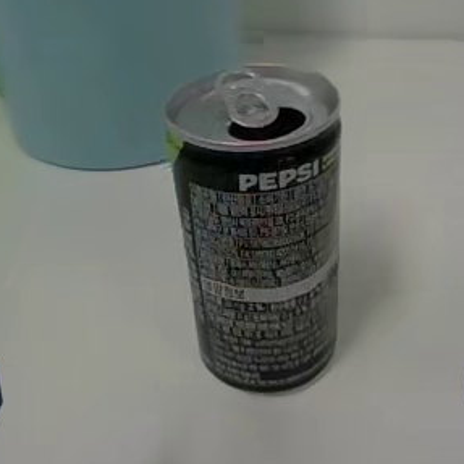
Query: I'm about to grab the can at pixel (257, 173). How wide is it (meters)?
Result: 0.049 meters.
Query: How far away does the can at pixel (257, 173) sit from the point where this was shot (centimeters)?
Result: 17.3 centimeters.
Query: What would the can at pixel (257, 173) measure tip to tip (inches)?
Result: 4.4 inches.
